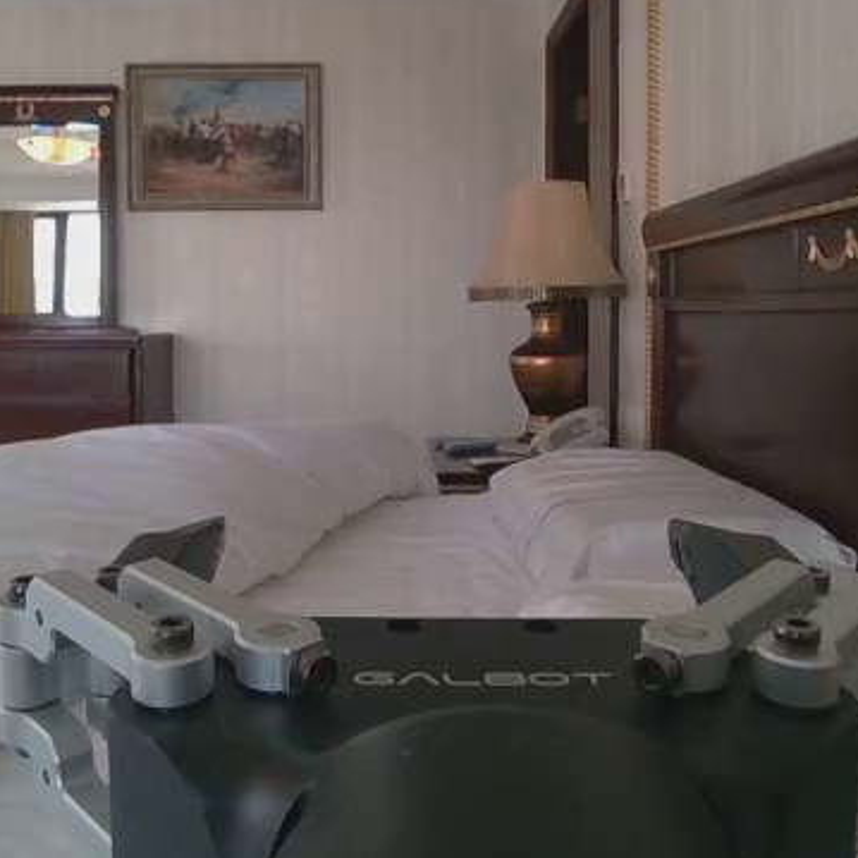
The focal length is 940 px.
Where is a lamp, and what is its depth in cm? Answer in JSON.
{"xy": [546, 256], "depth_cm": 248.1}
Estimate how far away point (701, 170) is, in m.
1.974
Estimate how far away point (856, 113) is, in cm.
131.5
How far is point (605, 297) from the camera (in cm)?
279.0
